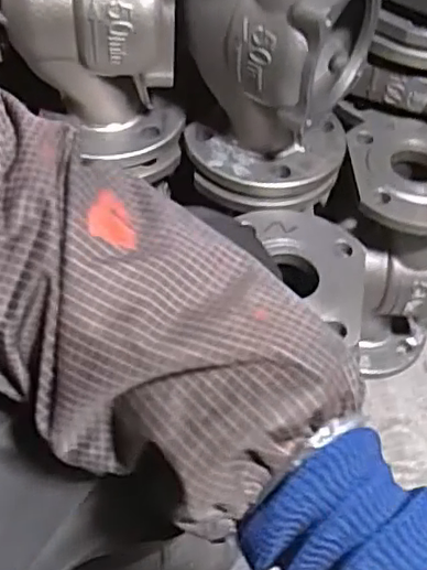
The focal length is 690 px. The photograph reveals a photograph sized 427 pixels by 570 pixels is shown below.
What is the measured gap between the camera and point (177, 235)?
0.255m

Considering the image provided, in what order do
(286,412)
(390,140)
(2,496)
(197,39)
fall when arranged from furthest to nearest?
(390,140), (197,39), (2,496), (286,412)

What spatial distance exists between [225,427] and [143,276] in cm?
5.7

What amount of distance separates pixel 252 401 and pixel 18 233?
0.098m

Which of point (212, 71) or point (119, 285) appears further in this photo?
point (212, 71)

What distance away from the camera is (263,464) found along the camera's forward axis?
0.217 meters

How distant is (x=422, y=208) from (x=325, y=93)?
142mm

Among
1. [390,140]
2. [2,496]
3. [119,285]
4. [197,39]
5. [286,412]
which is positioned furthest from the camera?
[390,140]

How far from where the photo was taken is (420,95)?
2.331 feet

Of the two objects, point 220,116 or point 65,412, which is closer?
point 65,412

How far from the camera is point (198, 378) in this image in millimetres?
231

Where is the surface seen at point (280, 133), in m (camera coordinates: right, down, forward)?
(0.062, -0.141, 0.631)

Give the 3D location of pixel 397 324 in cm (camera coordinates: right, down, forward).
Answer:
(23.2, 4.9, 86.9)

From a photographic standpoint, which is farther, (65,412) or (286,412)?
(65,412)

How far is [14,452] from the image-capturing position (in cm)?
30.1

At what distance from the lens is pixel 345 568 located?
20.8cm

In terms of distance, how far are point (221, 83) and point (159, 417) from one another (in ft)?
1.395

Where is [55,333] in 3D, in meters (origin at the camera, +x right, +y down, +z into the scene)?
(-0.053, 0.016, 0.237)

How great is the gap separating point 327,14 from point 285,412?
36.7 centimetres

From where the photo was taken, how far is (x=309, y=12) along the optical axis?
0.491 metres

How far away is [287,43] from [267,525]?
396 mm

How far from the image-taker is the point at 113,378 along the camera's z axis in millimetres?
226

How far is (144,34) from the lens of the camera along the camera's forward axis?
0.551 m
